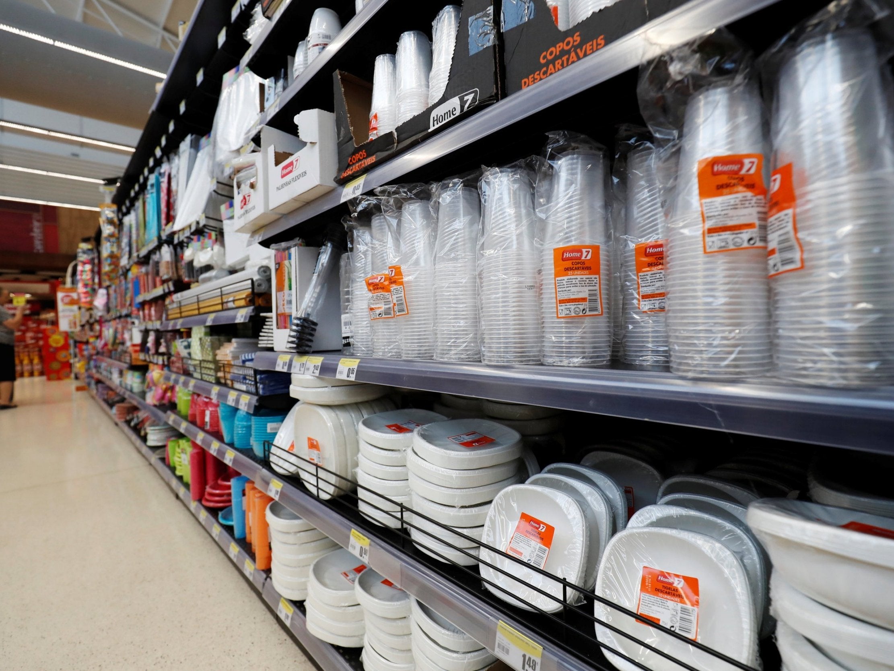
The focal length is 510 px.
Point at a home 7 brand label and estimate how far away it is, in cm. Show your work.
Pixel: (782, 226)
Edge pixels: (781, 167), (783, 272)
Size in pixels = sqrt((783 - 781)^2 + (272 - 167)^2) = 105 px
Physical size ≈ 8.8 cm
Depth = focal length * physical size / size in pixels = 510 * 8.8 / 105 = 42.7 cm
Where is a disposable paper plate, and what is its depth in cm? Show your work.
Pixel: (716, 533)
Edge pixels: (646, 506), (768, 578)
Size in pixels = sqrt((768 - 646)^2 + (578 - 506)^2) = 142 px
Physical size ≈ 15.1 cm
Depth = focal length * physical size / size in pixels = 510 * 15.1 / 142 = 54.2 cm
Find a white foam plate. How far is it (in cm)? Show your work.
Pixel: (556, 557)
Edge pixels: (530, 609), (536, 485)
Size in pixels = sqrt((536 - 530)^2 + (609 - 485)^2) = 124 px
Physical size ≈ 16.0 cm
Depth = focal length * physical size / size in pixels = 510 * 16.0 / 124 = 65.8 cm
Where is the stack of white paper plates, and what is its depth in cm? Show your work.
Pixel: (458, 479)
Edge pixels: (432, 556), (482, 420)
Size in pixels = sqrt((482 - 432)^2 + (556 - 420)^2) = 145 px
Physical size ≈ 21.4 cm
Depth = focal length * physical size / size in pixels = 510 * 21.4 / 145 = 75.3 cm
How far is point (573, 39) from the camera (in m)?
0.57
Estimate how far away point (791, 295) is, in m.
0.42
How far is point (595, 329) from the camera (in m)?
0.59
